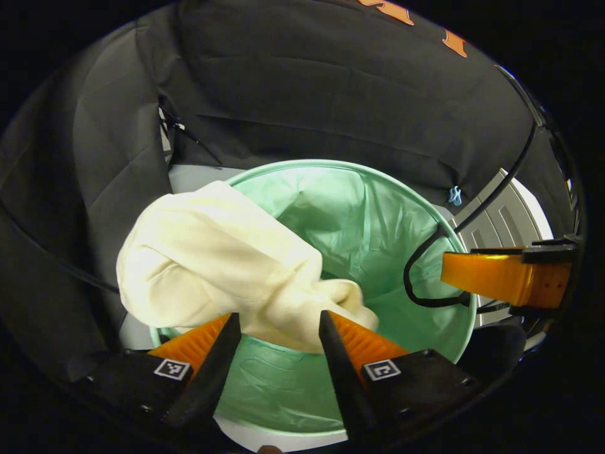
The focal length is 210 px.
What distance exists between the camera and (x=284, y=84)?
0.60 metres

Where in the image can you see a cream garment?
(205, 258)

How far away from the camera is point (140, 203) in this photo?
580 millimetres

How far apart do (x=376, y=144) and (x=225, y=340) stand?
97.1 centimetres

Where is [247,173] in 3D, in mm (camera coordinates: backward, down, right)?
(-275, -89, -78)

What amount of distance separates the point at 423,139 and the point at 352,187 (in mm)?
692

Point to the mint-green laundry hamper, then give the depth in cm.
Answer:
(355, 170), 31.4 cm

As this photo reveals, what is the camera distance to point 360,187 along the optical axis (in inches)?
12.96

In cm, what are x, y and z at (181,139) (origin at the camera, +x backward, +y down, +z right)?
(-81.8, -52.4, -61.0)

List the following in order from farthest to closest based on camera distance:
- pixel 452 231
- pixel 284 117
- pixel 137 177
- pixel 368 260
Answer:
pixel 284 117 → pixel 137 177 → pixel 368 260 → pixel 452 231

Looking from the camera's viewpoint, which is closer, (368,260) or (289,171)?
(289,171)

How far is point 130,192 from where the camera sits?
51.8 cm

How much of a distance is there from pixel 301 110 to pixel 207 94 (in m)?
0.42

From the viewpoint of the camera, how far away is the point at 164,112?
24.83 inches

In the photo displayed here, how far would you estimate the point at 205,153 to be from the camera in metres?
0.92

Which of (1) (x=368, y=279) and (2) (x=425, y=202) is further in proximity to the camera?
(1) (x=368, y=279)

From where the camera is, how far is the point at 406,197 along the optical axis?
0.978 feet

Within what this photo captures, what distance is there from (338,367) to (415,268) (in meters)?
0.28

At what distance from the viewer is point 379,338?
96 mm
